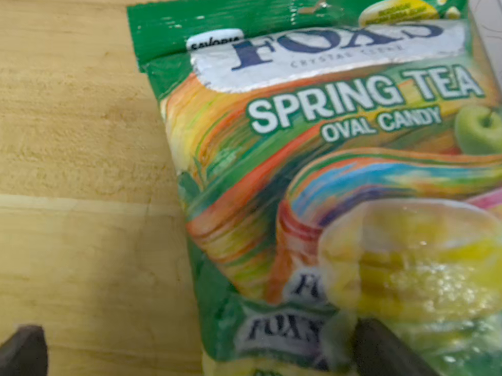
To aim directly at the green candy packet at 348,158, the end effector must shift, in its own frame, up.
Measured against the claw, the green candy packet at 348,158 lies right.
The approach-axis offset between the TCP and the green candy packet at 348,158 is 2.2 cm.
